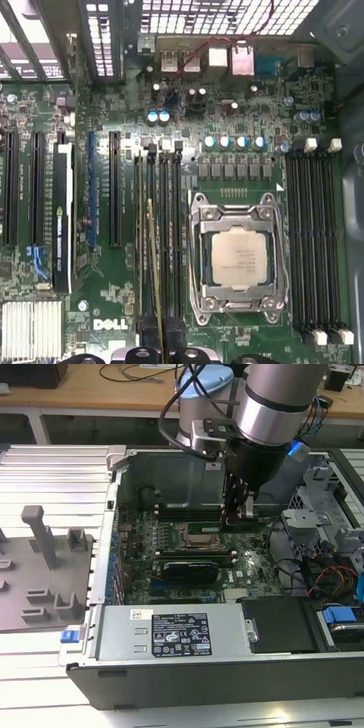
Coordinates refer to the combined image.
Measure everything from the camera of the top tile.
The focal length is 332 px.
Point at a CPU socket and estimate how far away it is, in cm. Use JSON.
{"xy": [237, 258], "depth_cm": 25.5}
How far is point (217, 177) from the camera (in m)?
0.266
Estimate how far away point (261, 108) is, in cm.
27.3
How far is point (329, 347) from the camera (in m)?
0.259
